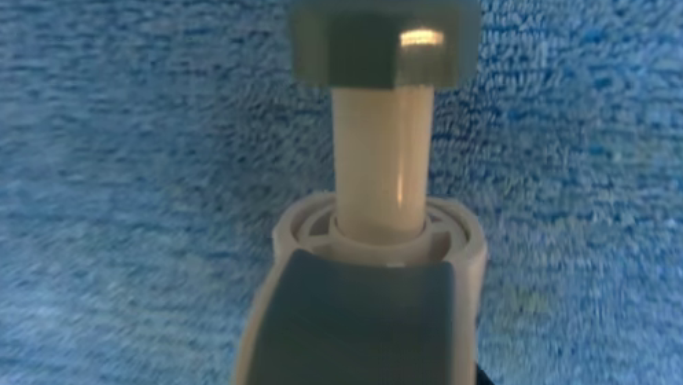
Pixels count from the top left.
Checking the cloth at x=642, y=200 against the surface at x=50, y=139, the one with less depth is the cloth at x=642, y=200.
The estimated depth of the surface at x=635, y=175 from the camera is 0.093 meters.
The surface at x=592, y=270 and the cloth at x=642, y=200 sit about 0.020 meters from each other.
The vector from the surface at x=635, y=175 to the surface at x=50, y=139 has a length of 0.141 meters.
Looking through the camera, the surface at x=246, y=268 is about 0.126 meters away.
